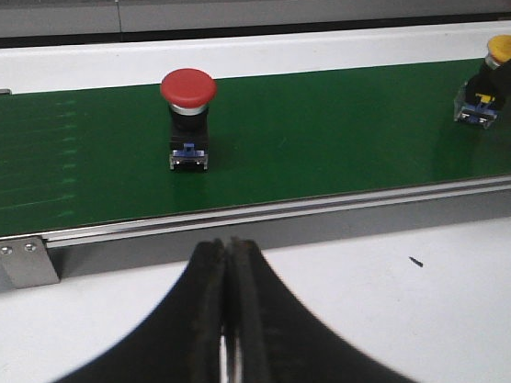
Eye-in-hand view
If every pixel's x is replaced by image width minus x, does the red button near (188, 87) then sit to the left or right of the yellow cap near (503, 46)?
Right.
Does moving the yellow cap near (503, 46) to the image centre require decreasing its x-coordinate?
Yes.
